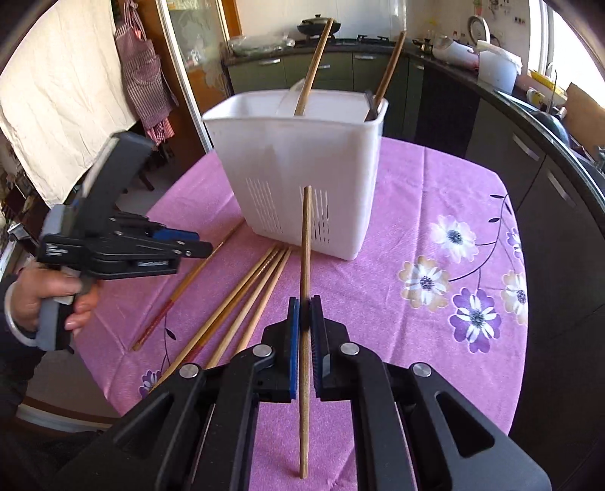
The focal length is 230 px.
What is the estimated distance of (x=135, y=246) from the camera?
0.462 ft

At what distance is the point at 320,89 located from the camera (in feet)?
4.51

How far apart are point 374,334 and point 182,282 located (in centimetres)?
22.4

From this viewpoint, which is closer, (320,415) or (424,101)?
(320,415)

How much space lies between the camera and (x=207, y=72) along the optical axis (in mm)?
1050

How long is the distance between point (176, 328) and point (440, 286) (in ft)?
0.96

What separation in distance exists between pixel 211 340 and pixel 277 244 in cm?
13.1

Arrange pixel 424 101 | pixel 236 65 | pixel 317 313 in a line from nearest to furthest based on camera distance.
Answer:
pixel 317 313, pixel 424 101, pixel 236 65

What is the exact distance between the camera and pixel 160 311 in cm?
23.6

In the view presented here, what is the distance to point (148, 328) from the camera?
0.22 meters

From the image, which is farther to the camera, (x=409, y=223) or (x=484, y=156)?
(x=484, y=156)

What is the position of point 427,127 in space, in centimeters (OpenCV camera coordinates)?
(77.1, -74.1, 112.7)

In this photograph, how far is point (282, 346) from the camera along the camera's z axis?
3.43 inches

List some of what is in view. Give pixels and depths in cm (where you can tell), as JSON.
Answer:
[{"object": "checked apron", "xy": [148, 83], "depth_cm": 77.8}, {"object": "holder", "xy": [303, 178], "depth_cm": 17.2}, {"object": "red-ended chopstick", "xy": [178, 295], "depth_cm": 24.7}, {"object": "counter", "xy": [540, 133]}]

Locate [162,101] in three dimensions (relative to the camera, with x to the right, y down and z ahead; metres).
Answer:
(-0.753, -0.807, 0.906)

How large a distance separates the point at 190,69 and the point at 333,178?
4.445ft

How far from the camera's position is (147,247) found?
149 millimetres

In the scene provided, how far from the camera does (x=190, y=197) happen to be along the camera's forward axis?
1.160 ft
